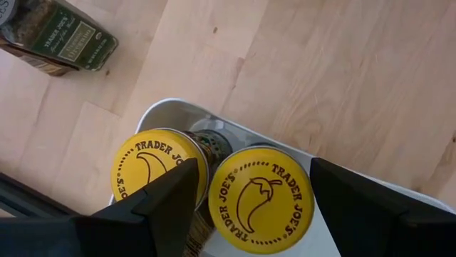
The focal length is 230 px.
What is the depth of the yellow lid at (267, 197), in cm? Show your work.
Real size ≈ 4.5 cm
Edge pixels: (211, 214), (310, 186)
Size in the image = √((310 − 211)² + (214 − 186)²) = 103 px
Distance from the camera = focal length × real size / size in the image = 230 × 4.5 / 103 = 10.0 cm
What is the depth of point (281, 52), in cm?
20.9
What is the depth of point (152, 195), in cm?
6.8
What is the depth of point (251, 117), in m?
0.214
